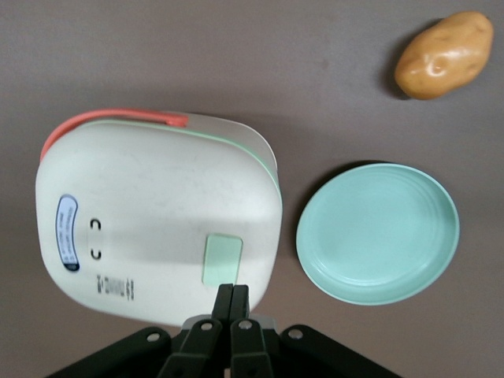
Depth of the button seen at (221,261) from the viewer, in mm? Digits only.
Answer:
218
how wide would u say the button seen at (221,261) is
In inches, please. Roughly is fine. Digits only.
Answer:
1
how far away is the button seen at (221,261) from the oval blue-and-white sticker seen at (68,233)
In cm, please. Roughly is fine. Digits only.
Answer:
11
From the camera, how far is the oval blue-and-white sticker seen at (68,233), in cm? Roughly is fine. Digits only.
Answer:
22
